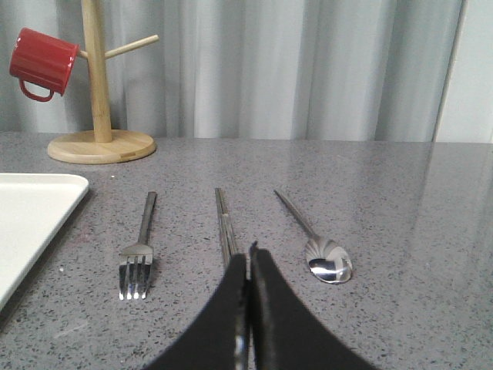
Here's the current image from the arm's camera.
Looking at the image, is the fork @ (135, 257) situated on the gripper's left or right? left
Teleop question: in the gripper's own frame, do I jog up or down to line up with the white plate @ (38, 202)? down
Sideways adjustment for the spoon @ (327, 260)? right by 6.3 cm
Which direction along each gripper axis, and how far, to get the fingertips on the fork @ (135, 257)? left by 8.6 cm; down by 8.9 cm; forward by 15.1 cm
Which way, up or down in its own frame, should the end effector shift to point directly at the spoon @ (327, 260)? down
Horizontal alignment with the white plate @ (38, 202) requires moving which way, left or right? left
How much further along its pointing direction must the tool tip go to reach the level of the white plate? around 26.0 cm
